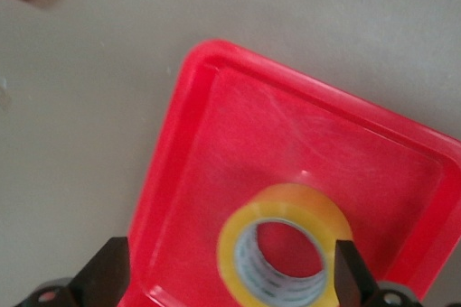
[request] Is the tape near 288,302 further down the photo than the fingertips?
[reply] Yes
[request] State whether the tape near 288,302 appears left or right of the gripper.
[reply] Right
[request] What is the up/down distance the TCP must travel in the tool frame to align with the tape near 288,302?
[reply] Down: 113 mm
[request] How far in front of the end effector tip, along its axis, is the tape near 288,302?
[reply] About 125 mm
